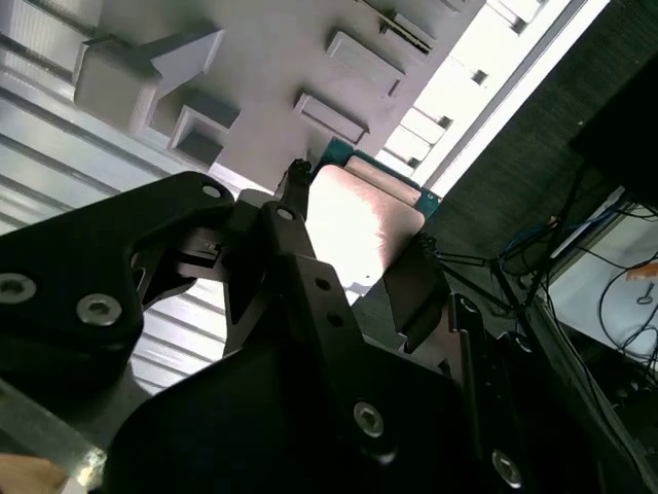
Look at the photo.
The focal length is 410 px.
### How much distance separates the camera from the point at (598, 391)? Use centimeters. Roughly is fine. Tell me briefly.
102 centimetres or so.

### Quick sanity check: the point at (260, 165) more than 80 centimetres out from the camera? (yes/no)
no

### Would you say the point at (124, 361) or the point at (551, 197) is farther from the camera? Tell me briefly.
The point at (551, 197).

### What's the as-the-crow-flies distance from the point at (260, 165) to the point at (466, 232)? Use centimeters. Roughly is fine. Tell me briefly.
The distance is about 113 centimetres.

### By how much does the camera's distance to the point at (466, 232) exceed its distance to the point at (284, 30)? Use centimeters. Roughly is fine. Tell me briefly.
The point at (466, 232) is farther by 107 centimetres.

